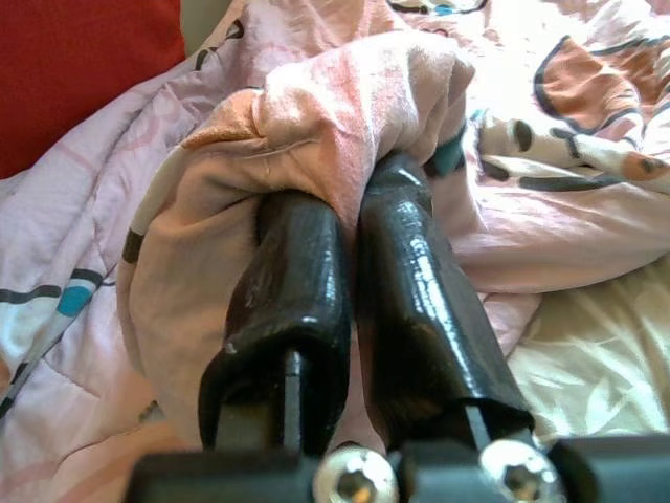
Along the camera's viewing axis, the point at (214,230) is 3.7 inches out.
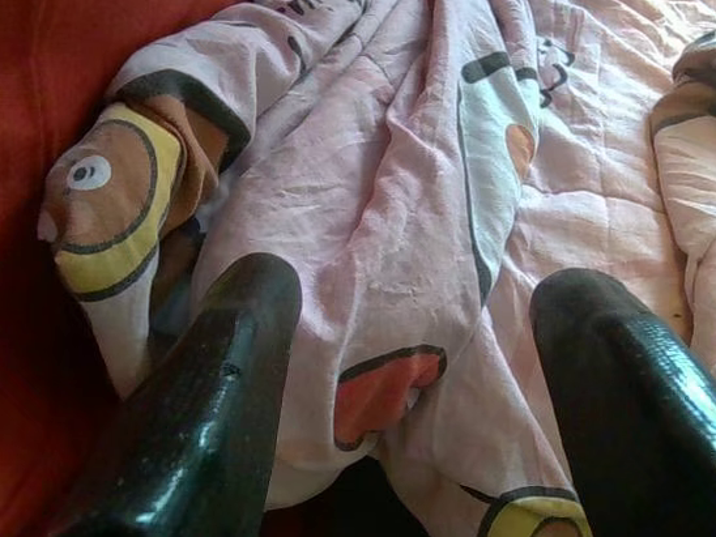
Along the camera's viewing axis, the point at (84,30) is 6.0 inches out.
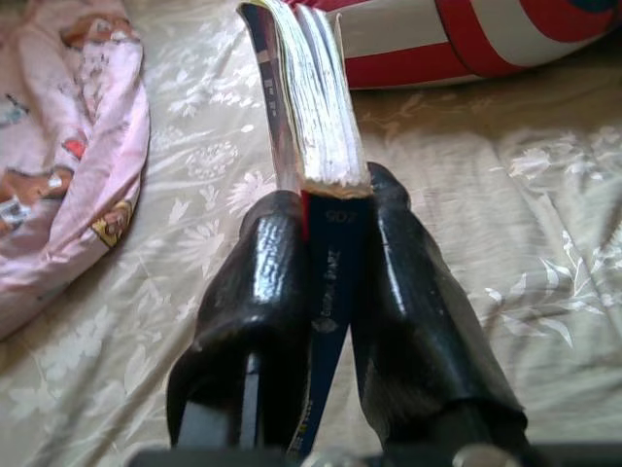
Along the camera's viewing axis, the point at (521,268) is 17.8 inches out.
